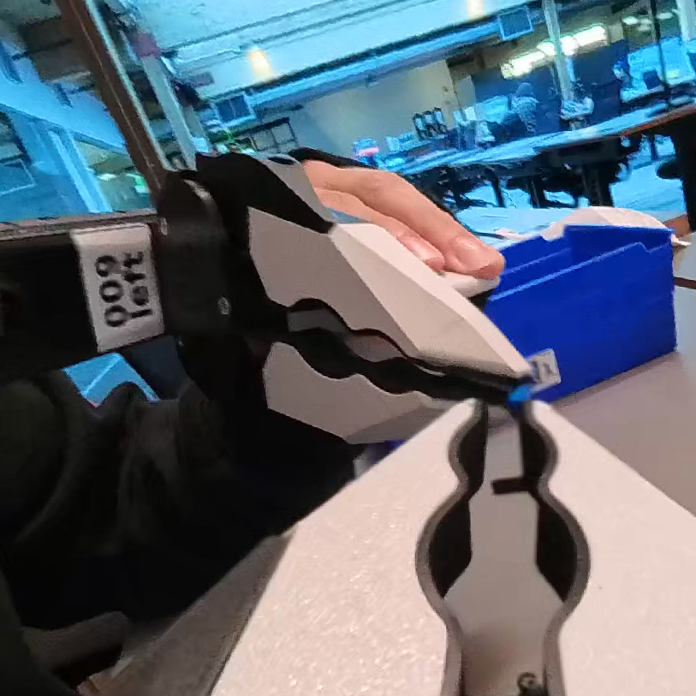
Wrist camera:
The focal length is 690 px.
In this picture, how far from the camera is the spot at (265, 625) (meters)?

It's 0.080 m away.

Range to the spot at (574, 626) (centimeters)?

Roughly 7.3 cm.

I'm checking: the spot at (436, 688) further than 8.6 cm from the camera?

no

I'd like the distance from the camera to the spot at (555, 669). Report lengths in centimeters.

Looks like 6.7 cm.

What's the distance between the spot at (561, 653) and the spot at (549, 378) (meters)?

The distance is about 0.504 m.

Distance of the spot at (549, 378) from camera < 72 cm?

yes

